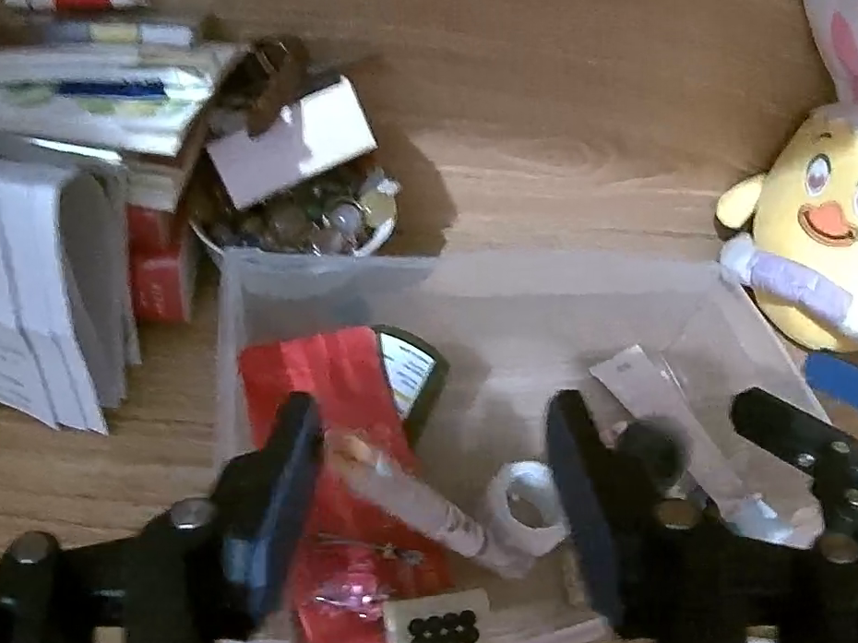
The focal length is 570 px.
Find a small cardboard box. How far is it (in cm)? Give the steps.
Position in the image: (299, 137)
Opposite edges: (221, 182), (362, 110)
Apparent span = √((362 - 221)² + (182 - 110)²) = 158 px
Actual span ≈ 7.2 cm
Depth = focal length × actual span / apparent span = 570 × 7.2 / 158 = 26.0 cm
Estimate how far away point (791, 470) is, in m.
0.237
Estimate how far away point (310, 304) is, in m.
0.231
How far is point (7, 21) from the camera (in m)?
0.219
